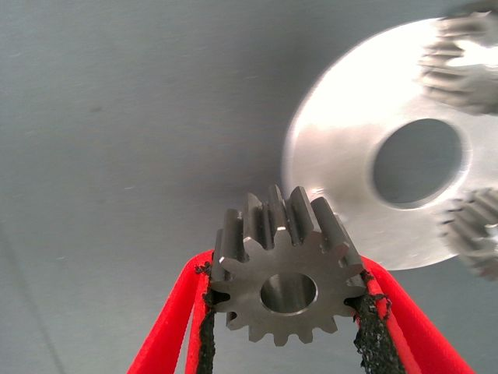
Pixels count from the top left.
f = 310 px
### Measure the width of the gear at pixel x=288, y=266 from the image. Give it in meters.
About 0.04 m

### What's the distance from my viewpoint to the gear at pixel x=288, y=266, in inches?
About 3 in

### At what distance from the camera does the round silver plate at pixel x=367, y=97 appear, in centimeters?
About 14 cm

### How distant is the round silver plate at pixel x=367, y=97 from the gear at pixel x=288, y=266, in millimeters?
About 102 mm

